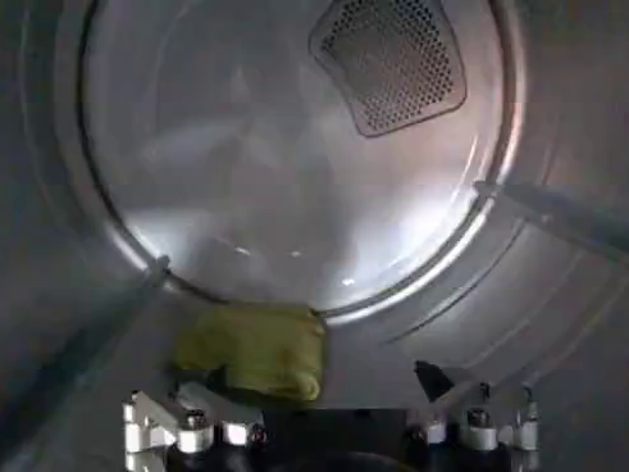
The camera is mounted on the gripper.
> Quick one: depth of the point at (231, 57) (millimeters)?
About 573 mm
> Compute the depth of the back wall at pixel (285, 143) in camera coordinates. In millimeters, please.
About 629 mm
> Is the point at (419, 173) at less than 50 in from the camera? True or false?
True
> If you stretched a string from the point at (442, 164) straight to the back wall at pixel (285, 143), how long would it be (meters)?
About 0.230 m
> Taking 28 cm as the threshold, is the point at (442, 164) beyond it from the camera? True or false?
True
